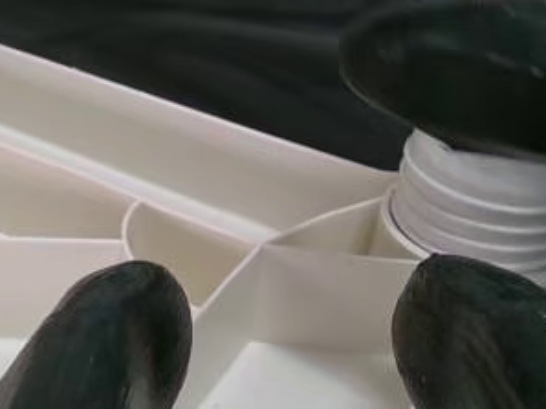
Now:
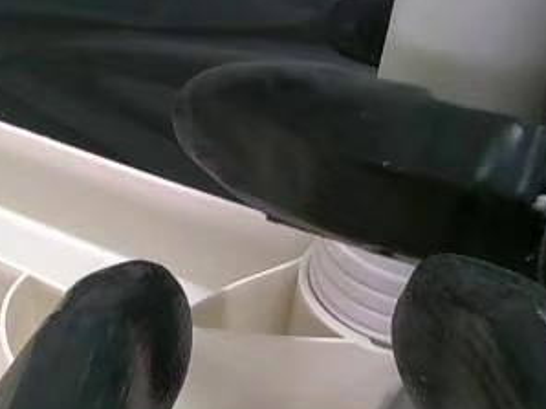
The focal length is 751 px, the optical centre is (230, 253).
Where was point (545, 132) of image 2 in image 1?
moved
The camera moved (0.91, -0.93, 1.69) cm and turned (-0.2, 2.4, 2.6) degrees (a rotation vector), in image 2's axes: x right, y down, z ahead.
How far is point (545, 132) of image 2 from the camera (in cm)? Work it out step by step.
In image 1: it moved, so can't triangulate
Depth by eye ~ 10.8 cm
